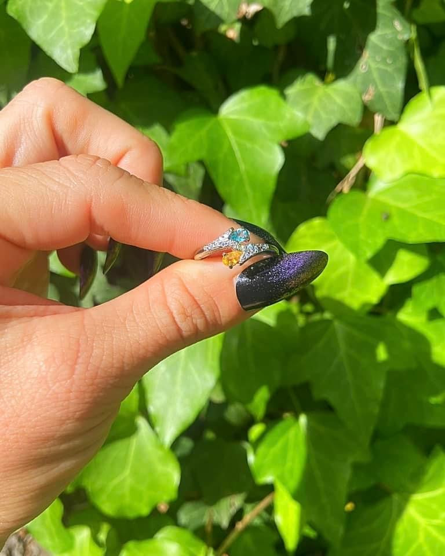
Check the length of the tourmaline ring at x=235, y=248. About 2.2 centimeters
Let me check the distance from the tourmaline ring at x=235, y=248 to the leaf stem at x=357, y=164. About 10.5 centimeters
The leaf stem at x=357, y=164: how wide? About 0.3 centimeters
